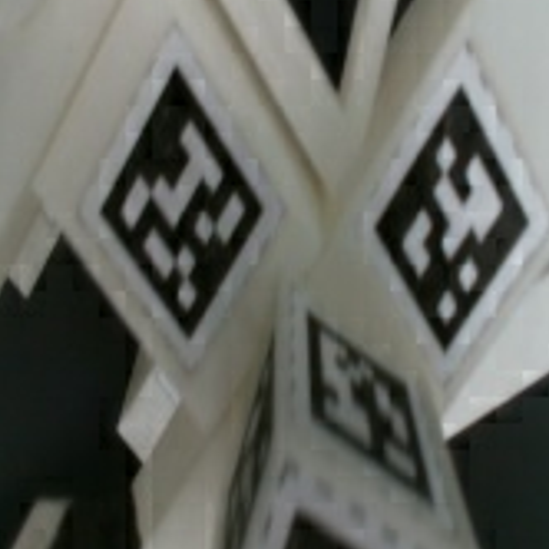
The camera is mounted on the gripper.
Please tell me the depth of the spot at 186,458 as seen from the camera.
(A) 110 mm
(B) 229 mm
Answer: A
Who's closer to the camera, the spot at 38,434 or the spot at 253,415?
(A) the spot at 38,434
(B) the spot at 253,415
Answer: B
Quick one: the spot at 388,540 nearer the lens than the spot at 236,305?
(A) Yes
(B) No
Answer: A
